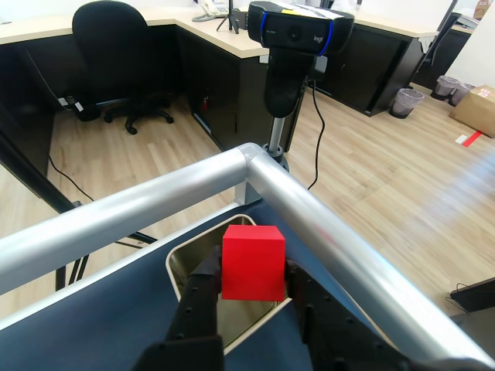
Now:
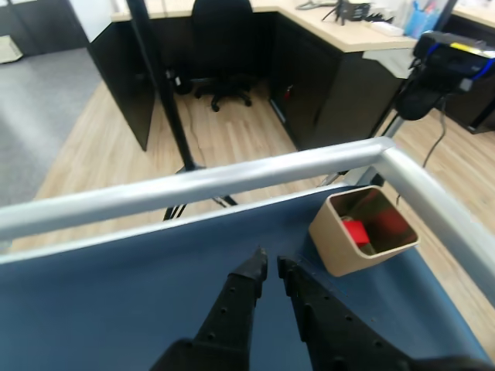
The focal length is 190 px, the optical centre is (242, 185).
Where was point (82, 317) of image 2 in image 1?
out of view
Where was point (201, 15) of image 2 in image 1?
[83, 32]
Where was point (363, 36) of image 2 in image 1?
hidden
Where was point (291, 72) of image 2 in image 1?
[203, 83]
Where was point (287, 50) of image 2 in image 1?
[193, 62]
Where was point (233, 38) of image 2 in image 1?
[131, 54]
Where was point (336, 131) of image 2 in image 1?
[257, 135]
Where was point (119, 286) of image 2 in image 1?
out of view
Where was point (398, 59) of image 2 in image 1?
hidden
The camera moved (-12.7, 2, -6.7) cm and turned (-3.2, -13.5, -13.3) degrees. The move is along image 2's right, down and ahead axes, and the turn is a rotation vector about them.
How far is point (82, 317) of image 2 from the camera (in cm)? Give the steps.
In image 1: out of view, so can't triangulate
Depth by eye ~ 22.8 cm
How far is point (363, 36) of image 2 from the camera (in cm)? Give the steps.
In image 1: hidden, so can't triangulate
Depth by eye ~ 78.4 cm
